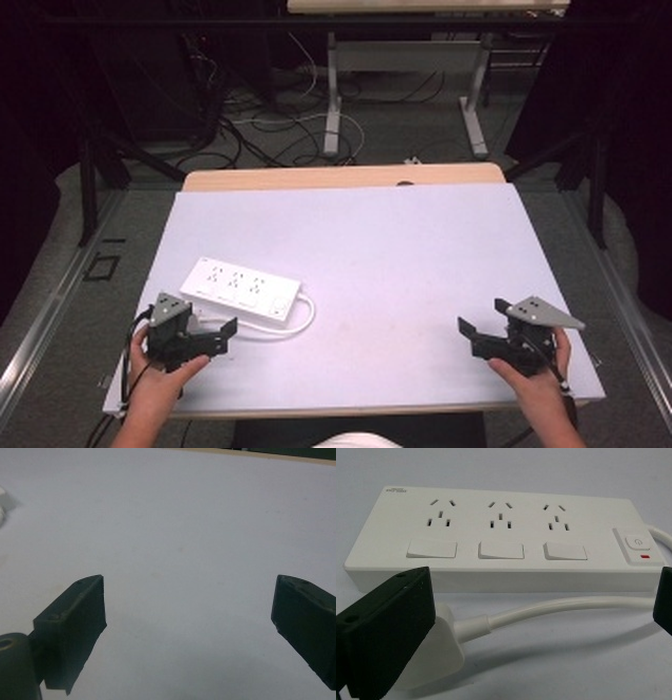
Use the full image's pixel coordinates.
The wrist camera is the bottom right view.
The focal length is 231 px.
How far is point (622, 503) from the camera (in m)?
0.21
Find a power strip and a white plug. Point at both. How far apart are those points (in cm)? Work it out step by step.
Power strip: pixel (516, 536), depth ~ 16.6 cm
White plug: pixel (433, 649), depth ~ 10.9 cm
Offset across the image ~ 7.3 cm
Depth offset = 16.6 - 10.9 = 5.7 cm
Total distance = sqrt(offset across the image**2 + depth offset**2) = sqrt(7.3**2 + 5.7**2) = 9.3 cm
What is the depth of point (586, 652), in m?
0.15
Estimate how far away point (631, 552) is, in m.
0.17
